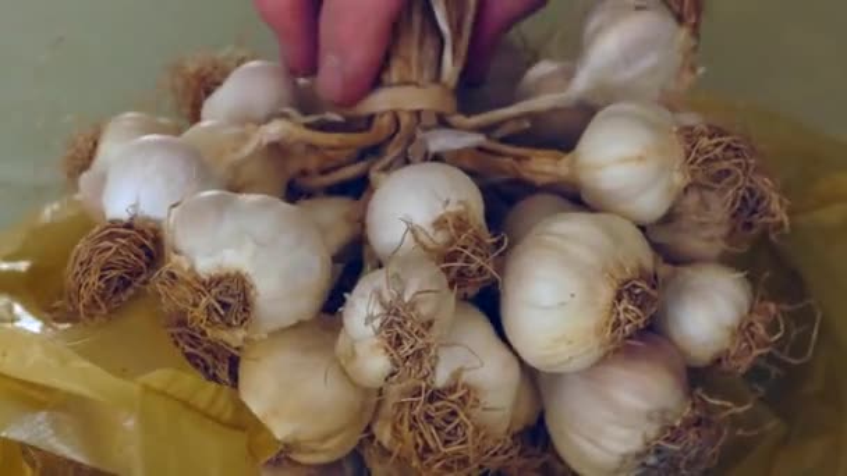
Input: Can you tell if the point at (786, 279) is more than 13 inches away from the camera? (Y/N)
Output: Y.
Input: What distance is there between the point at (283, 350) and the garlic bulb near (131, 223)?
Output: That's roughly 2.7 inches.
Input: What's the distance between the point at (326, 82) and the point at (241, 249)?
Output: It comes to 3.7 inches.
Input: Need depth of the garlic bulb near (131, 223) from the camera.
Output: The camera is 25.3 inches from the garlic bulb near (131, 223).
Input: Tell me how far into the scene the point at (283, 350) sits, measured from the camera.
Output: About 25.0 inches from the camera.
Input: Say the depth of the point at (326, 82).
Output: It's roughly 27.0 inches from the lens.
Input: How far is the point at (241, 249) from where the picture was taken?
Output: 24.3 inches from the camera.
